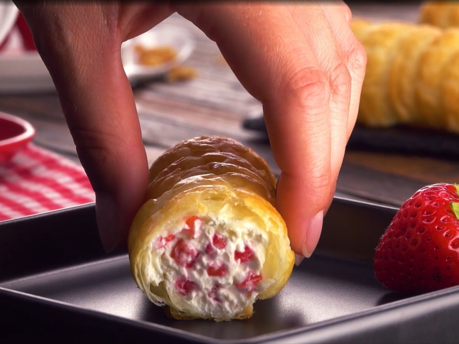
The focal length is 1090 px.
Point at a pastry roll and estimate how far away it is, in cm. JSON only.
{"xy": [209, 231], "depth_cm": 34.0}
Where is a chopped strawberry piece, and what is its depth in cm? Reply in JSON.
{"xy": [184, 254], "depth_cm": 34.1}
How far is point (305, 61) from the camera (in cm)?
34.7
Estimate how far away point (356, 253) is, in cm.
39.8
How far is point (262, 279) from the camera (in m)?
0.35
